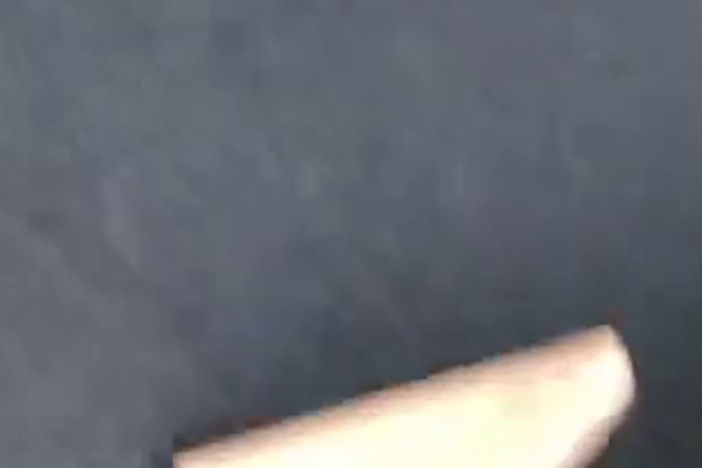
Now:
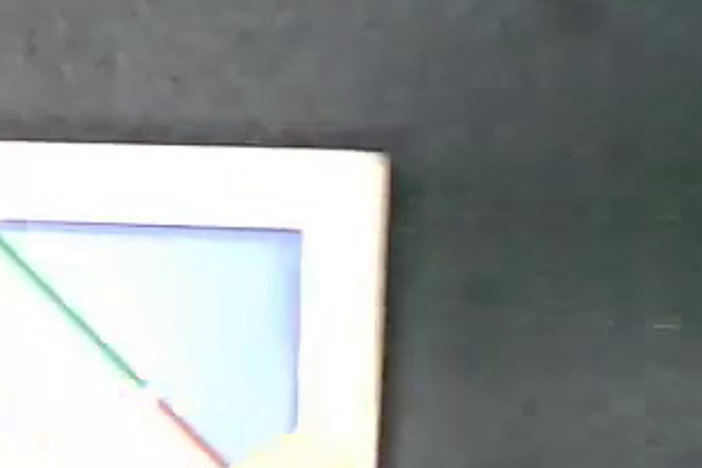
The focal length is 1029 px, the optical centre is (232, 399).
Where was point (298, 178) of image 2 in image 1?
out of view
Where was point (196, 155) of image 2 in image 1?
out of view
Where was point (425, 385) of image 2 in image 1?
out of view
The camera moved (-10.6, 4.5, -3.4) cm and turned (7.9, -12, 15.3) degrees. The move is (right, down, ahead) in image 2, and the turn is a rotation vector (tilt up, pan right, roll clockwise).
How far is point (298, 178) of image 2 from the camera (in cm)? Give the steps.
Same point in image 1: out of view, so can't triangulate
Depth ≈ 15.5 cm
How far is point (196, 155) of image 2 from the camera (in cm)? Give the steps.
Same point in image 1: out of view, so can't triangulate
Depth ≈ 15.6 cm
